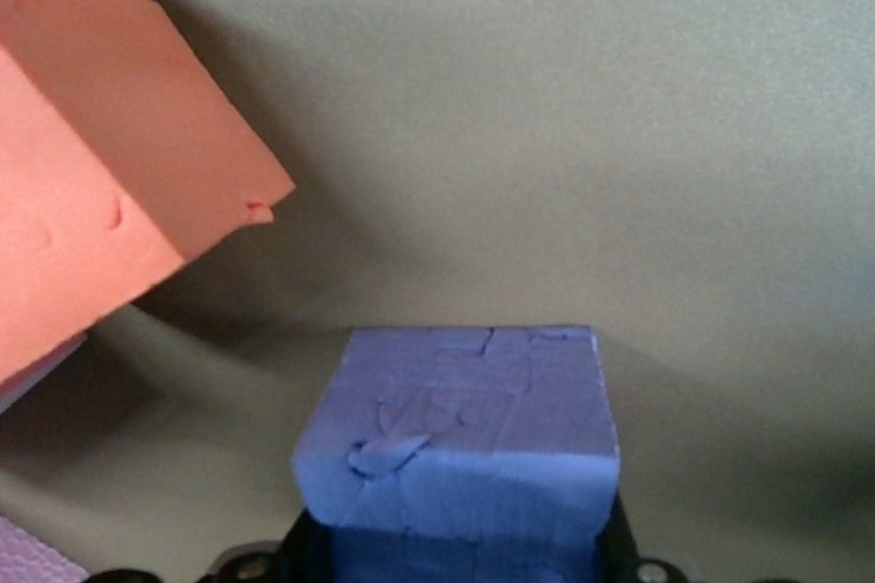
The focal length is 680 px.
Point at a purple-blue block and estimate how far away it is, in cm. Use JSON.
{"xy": [474, 435], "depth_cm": 13.1}
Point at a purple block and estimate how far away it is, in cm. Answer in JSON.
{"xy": [4, 575], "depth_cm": 21.0}
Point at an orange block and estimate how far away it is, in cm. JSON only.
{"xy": [105, 161], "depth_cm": 10.7}
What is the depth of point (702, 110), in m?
0.16
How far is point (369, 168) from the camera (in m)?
0.17
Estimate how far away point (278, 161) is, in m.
0.17
